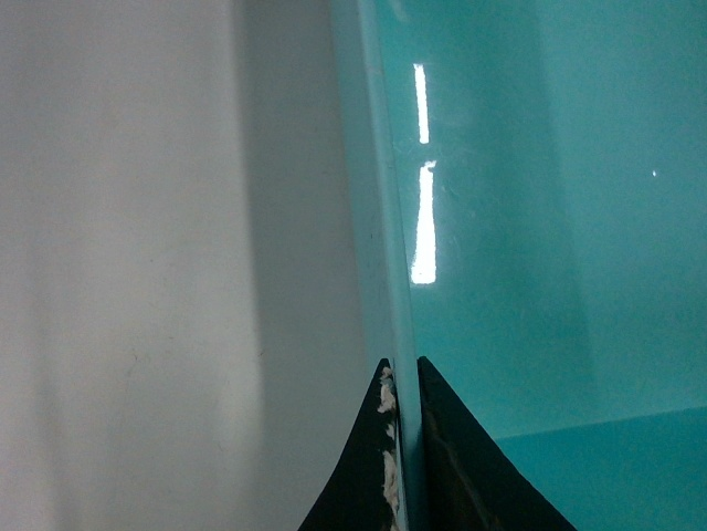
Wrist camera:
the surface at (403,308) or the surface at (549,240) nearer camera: the surface at (403,308)
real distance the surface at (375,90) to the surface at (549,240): 13.3 centimetres
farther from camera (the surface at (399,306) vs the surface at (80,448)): the surface at (80,448)
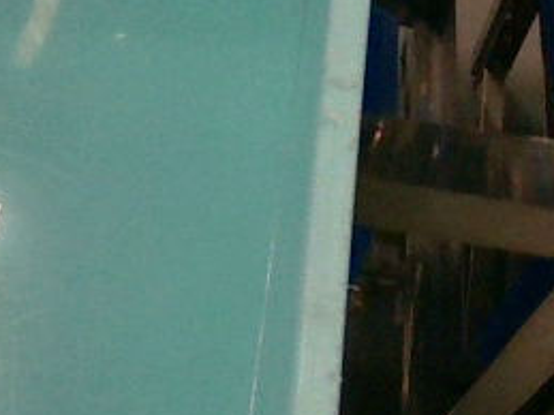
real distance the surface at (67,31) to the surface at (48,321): 6.9 centimetres
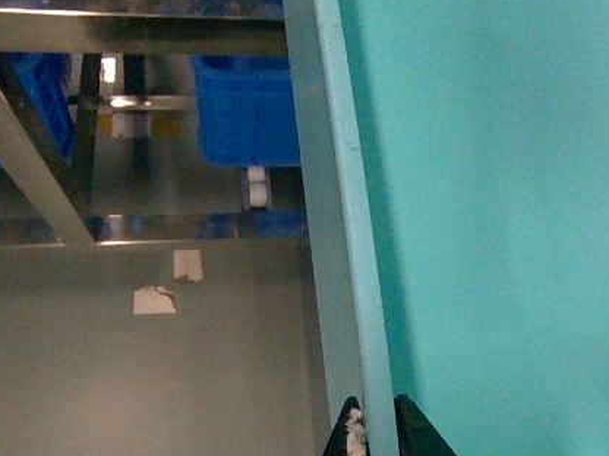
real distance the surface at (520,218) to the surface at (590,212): 2.6 centimetres
